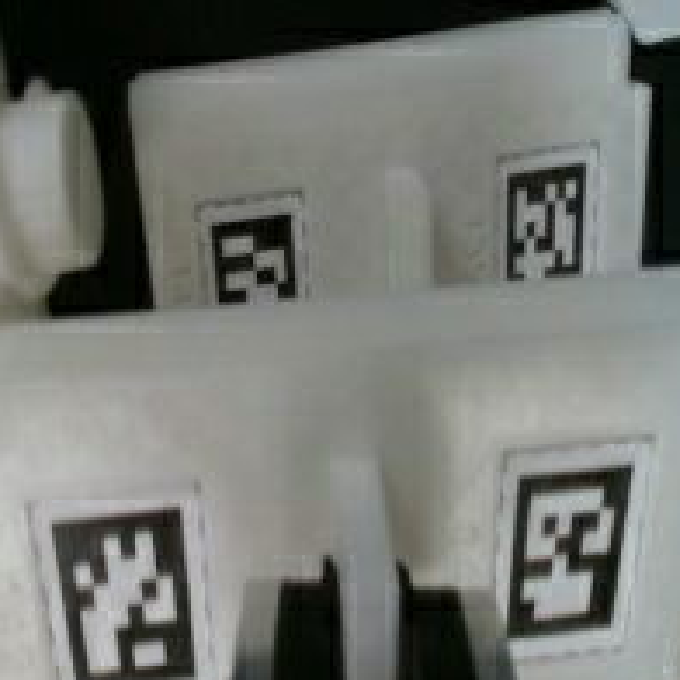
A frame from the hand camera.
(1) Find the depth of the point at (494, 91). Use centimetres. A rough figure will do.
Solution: 13
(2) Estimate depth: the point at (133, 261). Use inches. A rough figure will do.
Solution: 6
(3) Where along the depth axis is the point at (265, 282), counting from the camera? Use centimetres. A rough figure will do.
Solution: 14
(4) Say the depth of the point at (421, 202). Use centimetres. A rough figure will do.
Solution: 12
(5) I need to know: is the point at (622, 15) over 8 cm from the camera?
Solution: yes
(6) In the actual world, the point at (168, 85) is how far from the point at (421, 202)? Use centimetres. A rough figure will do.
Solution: 6
